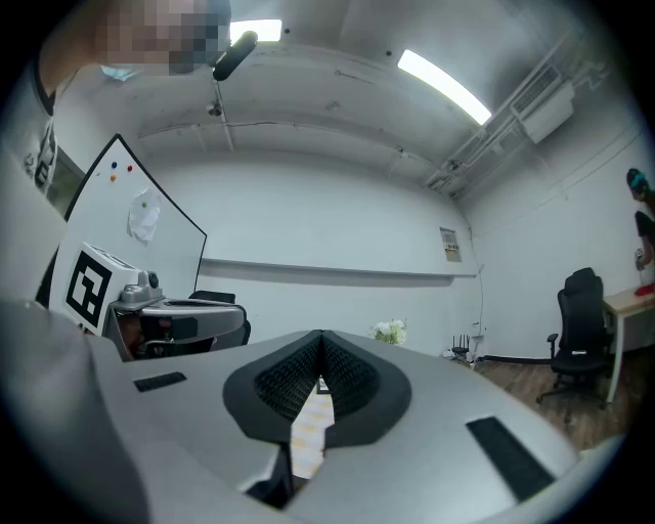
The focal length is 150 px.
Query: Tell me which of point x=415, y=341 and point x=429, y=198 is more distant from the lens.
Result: Point x=429, y=198.
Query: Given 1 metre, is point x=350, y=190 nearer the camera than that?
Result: No.
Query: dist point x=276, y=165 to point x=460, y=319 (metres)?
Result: Somewhere around 3.41 metres.
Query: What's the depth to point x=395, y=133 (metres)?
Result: The depth is 1.73 metres.
